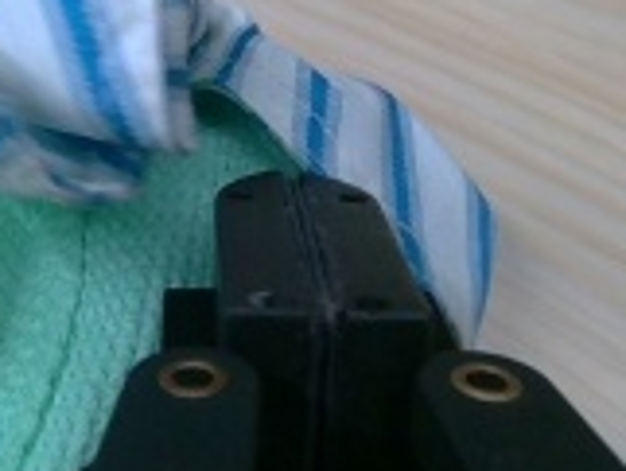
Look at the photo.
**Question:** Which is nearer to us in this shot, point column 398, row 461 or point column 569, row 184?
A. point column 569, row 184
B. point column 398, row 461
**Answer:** B. point column 398, row 461

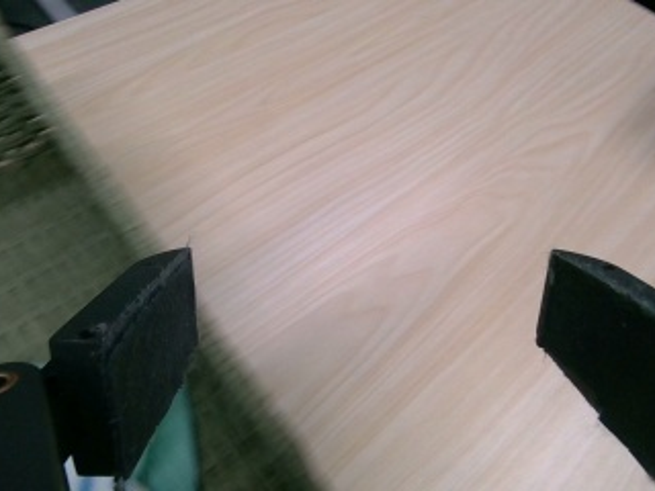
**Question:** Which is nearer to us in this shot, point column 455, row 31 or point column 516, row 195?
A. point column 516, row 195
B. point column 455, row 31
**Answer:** A. point column 516, row 195

